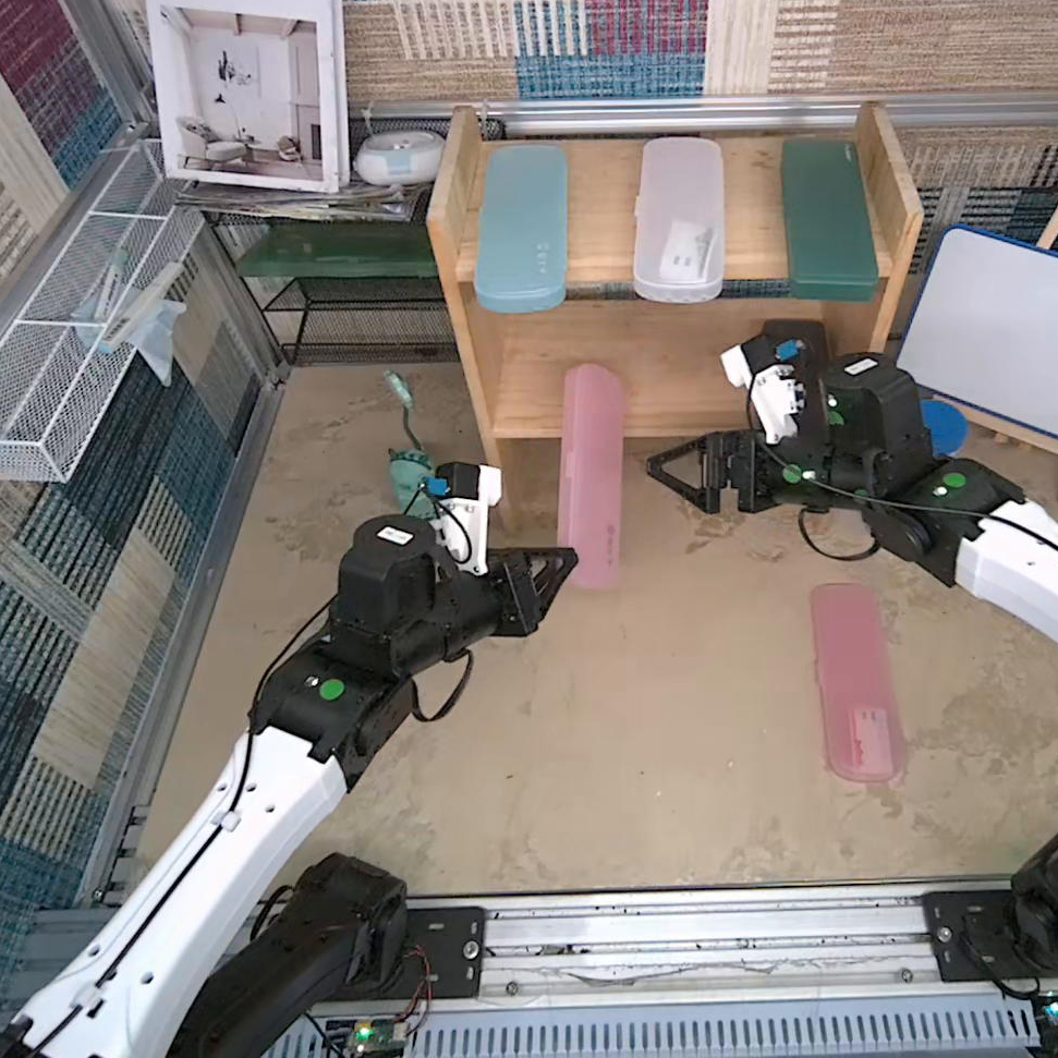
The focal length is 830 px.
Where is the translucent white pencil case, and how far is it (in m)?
(678, 229), 0.704 m
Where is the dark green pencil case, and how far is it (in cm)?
(830, 254), 69.9 cm
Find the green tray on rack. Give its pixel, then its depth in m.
(290, 250), 1.004 m
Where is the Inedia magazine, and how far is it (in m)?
(246, 4), 0.782 m
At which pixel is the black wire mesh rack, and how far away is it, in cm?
(317, 317), 120.6 cm
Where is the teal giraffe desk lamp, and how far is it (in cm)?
(399, 389), 87.2 cm
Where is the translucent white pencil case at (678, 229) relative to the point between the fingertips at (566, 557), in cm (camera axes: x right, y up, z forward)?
10.0, 28.7, -4.9
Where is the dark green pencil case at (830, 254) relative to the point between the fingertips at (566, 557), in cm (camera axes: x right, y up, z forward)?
22.8, 26.4, -5.4
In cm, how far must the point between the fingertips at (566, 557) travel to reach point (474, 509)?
11.1
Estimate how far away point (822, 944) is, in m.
0.764
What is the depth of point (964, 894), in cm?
77.2
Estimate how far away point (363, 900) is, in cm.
64.9
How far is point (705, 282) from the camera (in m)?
0.668
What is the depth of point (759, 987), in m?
0.742
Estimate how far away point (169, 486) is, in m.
1.008
